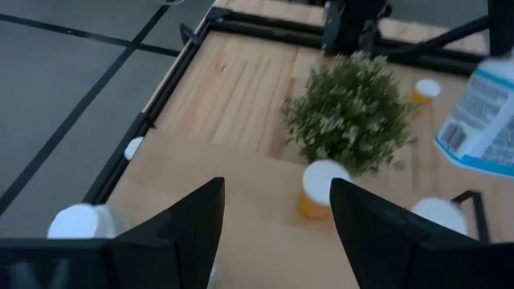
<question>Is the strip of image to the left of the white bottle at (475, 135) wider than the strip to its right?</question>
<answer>yes</answer>
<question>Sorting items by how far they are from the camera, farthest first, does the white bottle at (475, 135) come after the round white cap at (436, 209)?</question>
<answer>yes</answer>
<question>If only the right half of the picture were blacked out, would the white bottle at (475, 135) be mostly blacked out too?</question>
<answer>yes</answer>
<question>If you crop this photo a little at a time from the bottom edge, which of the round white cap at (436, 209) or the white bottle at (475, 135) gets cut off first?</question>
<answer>the round white cap</answer>
